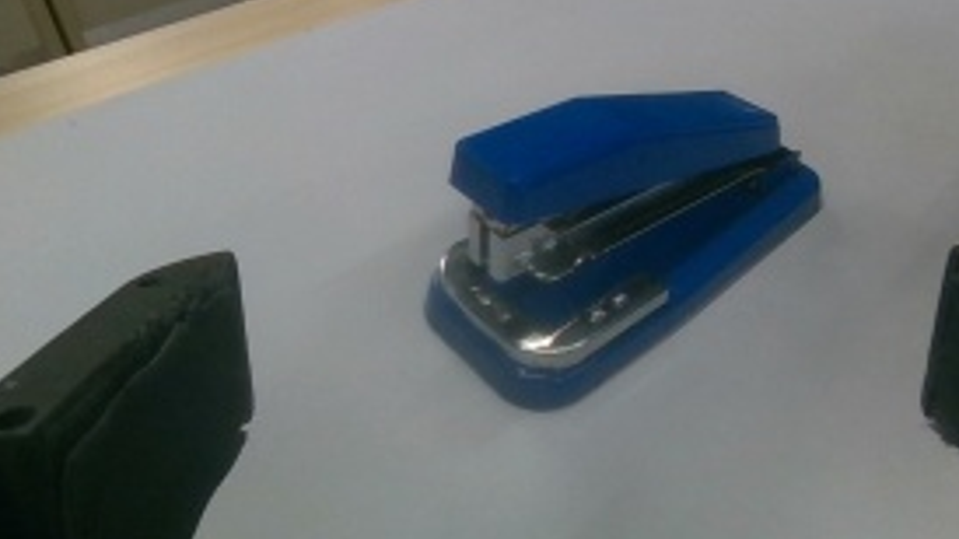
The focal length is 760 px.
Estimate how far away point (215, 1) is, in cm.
144.5
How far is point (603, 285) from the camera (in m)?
0.204
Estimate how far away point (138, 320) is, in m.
0.073
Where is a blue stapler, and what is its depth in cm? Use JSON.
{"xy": [638, 190], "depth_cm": 20.0}
